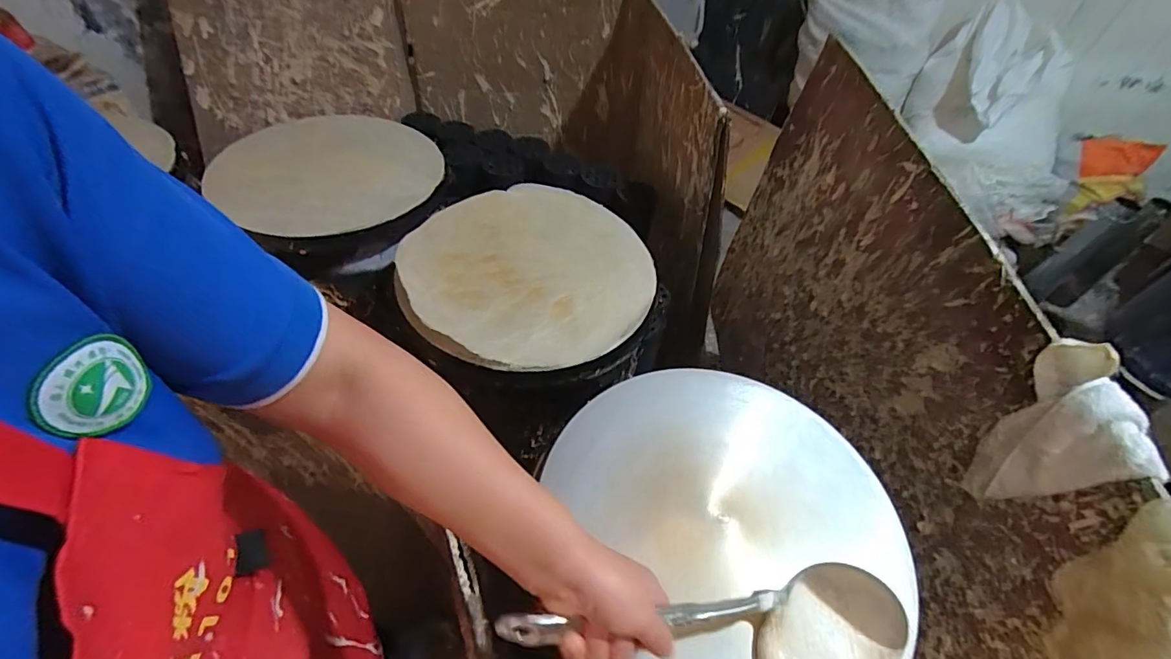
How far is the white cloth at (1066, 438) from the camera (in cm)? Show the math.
Edge pixels: (961, 484), (1161, 456)
Physical span ≈ 21.6 cm
Span in pixels = √((1161 - 961)² + (484 - 456)²) = 202 px
Focal length ≈ 500 px
Distance from the camera = focal length × physical span / span in pixels = 500 × 21.6 / 202 = 53.5 cm
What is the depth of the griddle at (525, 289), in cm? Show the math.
Edge pixels: (394, 277), (656, 277)
Physical span ≈ 39.6 cm
Span in pixels = 656 - 394 = 262 px
Distance from the camera = focal length × physical span / span in pixels = 500 × 39.6 / 262 = 75.6 cm
